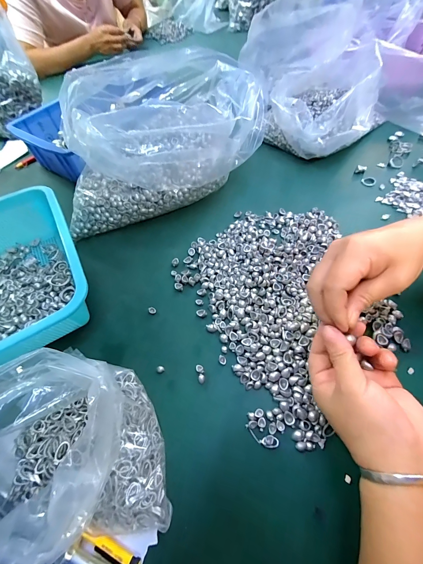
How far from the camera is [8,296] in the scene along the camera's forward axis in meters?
0.359

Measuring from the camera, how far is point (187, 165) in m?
0.393

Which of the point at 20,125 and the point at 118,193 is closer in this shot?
the point at 118,193

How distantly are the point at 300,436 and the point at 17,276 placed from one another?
43.1 centimetres

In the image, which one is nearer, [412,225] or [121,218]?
[412,225]

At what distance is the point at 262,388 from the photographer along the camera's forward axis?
277 millimetres

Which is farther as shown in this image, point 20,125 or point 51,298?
point 20,125

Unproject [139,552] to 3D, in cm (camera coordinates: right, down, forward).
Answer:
(-6.1, 22.9, 21.6)

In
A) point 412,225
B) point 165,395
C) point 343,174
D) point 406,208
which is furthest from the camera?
point 343,174

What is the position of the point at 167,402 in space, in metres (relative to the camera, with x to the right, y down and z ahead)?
(-0.048, 0.132, 0.279)

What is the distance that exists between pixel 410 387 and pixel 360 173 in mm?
359

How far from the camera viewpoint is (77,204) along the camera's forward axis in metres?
0.415

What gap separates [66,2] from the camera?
0.866 m

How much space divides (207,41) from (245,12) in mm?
170

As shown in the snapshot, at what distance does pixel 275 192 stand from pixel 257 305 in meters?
0.231

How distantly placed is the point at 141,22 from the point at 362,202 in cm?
117.9

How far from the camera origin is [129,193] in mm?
401

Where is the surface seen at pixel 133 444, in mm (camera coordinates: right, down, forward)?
(-75, 156, 244)

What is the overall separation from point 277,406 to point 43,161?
0.635 m

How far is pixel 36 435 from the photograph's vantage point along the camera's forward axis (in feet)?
0.789

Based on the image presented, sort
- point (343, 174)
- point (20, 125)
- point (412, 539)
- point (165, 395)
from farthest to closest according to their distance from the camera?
1. point (20, 125)
2. point (343, 174)
3. point (165, 395)
4. point (412, 539)

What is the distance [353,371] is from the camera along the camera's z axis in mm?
202

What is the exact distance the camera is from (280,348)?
29.1 cm
